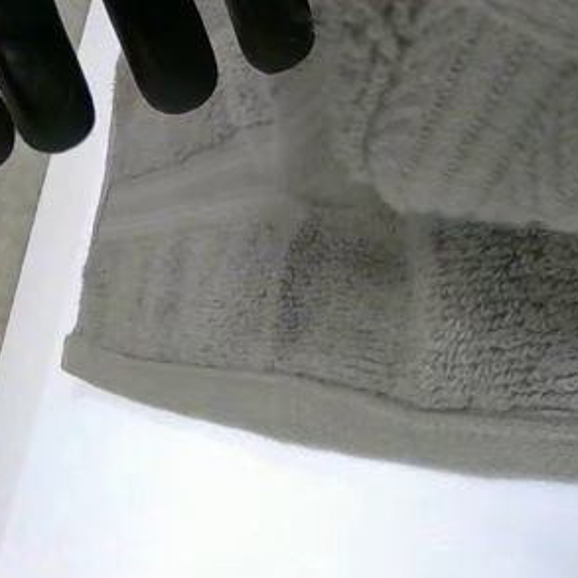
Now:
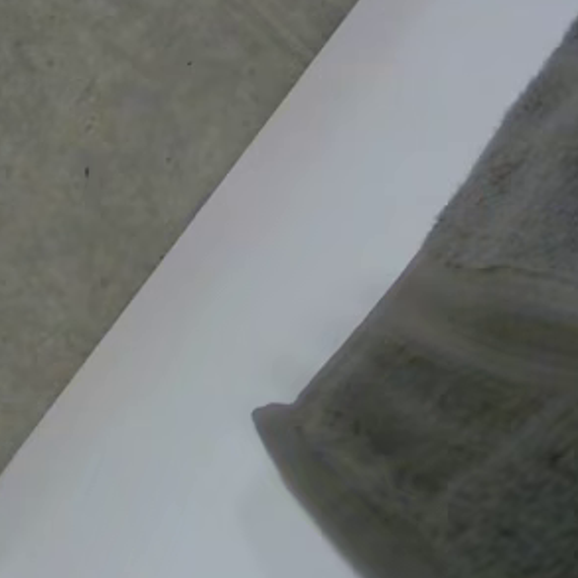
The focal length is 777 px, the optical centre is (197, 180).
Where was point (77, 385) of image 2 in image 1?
[8, 352]
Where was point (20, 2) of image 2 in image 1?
out of view
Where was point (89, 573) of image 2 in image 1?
[80, 519]
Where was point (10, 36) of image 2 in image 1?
out of view
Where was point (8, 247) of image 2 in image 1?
out of view
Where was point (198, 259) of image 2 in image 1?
[72, 174]
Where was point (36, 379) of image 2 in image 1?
out of view
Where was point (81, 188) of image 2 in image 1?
out of view
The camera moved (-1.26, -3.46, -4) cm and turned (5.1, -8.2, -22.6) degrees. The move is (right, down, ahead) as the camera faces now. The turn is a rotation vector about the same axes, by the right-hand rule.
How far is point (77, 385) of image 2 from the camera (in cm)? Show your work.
Same point in image 1: (8, 352)
Lens distortion: small
Corrected for the turn = (8, 352) rotated by (-5.1, 8.2, 22.6) degrees = (53, 354)
Parallax in y = 354 - 385 = -31 px
Pixels from centre = 354 - 180 = 174 px
Depth = (focal length * move down - pixels from centre * move ahead) / parallax = (777 * (-3.46) - 174 * (-4)) / (-31) = (-2688.42 - (-696)) / (-31) = -1992.42 / (-31) = 64.3 cm
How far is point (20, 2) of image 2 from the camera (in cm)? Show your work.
Same point in image 1: out of view, so can't triangulate
Depth by eye ≈ 64.5 cm
